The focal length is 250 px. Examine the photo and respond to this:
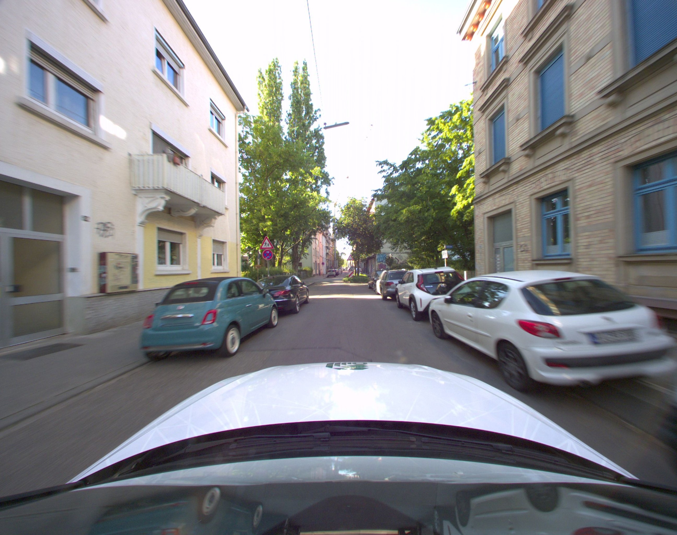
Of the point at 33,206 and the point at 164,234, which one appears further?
the point at 164,234

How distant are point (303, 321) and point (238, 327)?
267 cm

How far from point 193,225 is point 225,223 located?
2874 mm

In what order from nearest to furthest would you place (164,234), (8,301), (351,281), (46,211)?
(8,301) < (46,211) < (164,234) < (351,281)

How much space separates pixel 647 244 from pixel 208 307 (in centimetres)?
847

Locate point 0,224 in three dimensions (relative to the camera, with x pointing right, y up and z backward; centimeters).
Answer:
(-656, 78, -485)

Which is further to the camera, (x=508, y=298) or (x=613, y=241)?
(x=613, y=241)

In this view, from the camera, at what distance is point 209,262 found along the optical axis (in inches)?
461

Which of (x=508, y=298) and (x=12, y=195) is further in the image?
(x=12, y=195)

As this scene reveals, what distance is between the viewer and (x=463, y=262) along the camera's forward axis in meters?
16.9

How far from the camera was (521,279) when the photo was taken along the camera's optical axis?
3513 mm

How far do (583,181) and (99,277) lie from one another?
12.1 meters

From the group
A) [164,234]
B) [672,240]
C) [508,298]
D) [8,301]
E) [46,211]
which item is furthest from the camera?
[164,234]

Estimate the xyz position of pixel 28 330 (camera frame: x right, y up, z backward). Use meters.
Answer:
(-6.77, -1.37, -5.45)

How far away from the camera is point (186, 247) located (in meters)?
10.1

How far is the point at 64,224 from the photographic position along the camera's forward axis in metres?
6.06

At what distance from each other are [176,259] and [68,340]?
4840 millimetres

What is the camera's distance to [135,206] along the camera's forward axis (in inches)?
298

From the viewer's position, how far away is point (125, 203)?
7.27 metres

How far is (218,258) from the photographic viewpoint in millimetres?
13406

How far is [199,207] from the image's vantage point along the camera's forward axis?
30.9 ft

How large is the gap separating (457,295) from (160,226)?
946cm

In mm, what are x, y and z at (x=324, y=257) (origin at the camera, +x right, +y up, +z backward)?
(-5608, 2493, -75001)
